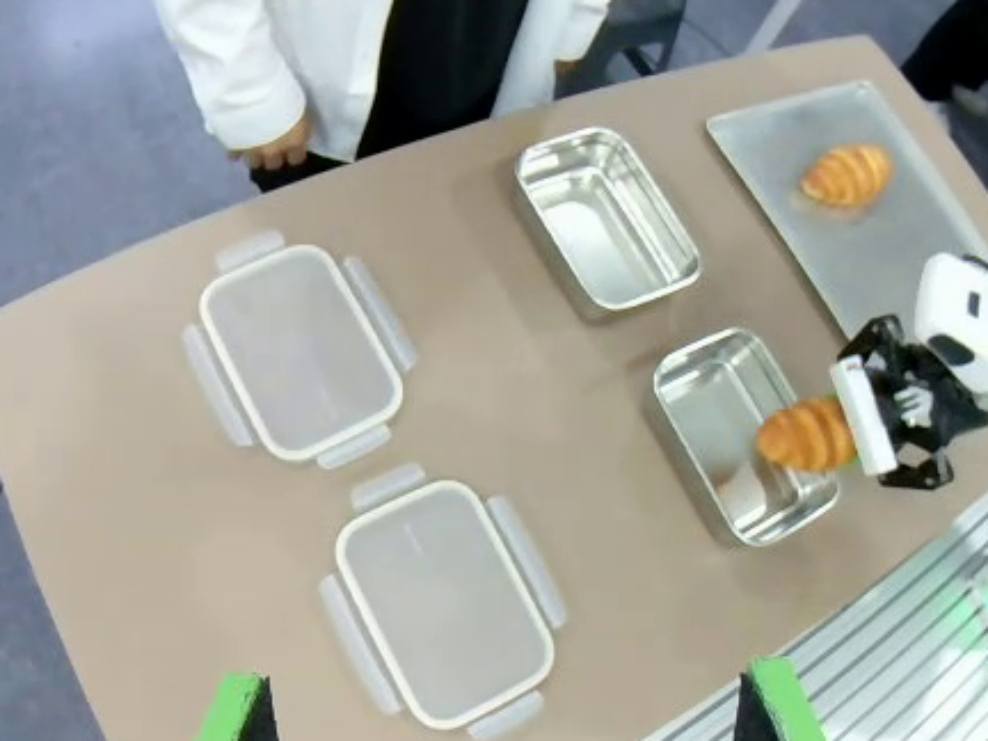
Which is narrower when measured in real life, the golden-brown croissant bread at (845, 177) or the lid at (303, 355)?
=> golden-brown croissant bread
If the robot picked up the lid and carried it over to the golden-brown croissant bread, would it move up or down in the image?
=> up
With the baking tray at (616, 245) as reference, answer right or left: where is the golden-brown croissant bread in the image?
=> right
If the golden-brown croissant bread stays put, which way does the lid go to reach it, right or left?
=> right
